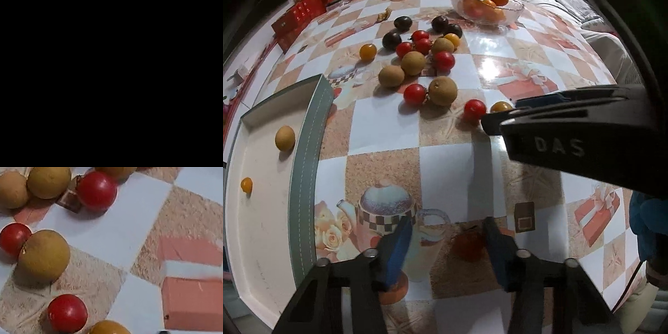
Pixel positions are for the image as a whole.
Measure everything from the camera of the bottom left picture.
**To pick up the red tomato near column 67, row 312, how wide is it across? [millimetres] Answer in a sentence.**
In reality, the red tomato near column 67, row 312 is 20 millimetres wide.

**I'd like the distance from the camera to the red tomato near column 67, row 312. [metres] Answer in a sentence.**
The distance from the camera to the red tomato near column 67, row 312 is 0.12 metres.

